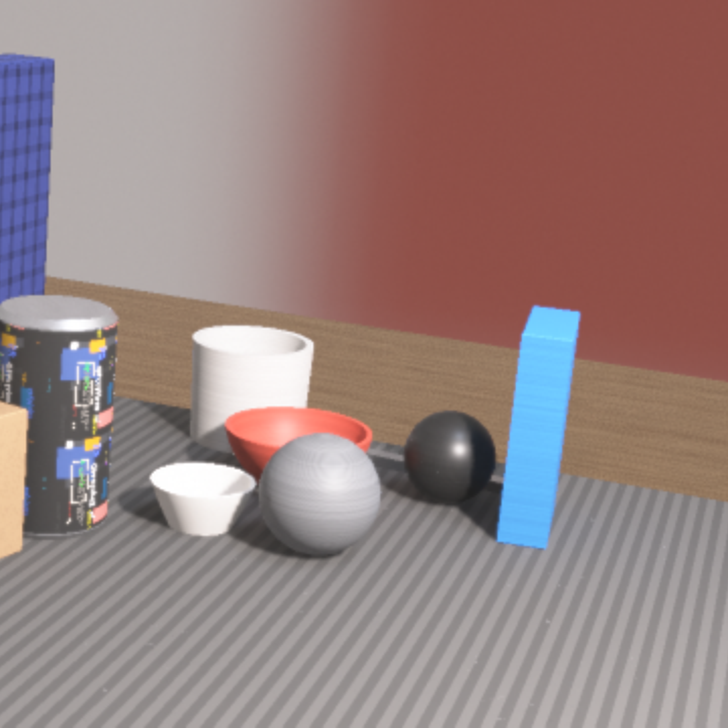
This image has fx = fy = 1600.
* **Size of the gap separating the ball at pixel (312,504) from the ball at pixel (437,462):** 68 millimetres
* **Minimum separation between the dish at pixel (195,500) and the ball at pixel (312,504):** 9 millimetres
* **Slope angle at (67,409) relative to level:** 90°
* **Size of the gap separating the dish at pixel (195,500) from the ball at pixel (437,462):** 105 millimetres
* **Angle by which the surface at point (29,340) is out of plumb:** 0°
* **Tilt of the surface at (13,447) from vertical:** 0°
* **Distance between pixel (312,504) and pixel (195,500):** 72 millimetres
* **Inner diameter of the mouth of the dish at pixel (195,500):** 54 millimetres
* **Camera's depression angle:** 14°
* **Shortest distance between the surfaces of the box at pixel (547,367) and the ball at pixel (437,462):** 10 millimetres
